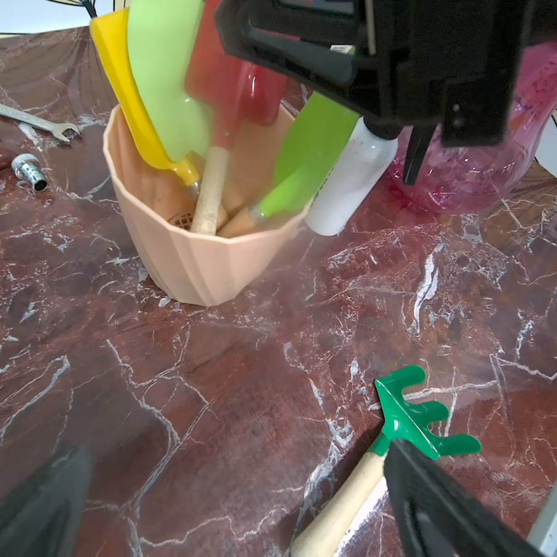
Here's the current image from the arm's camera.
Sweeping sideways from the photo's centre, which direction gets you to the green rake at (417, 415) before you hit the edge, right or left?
right

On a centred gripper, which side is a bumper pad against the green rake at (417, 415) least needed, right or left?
left

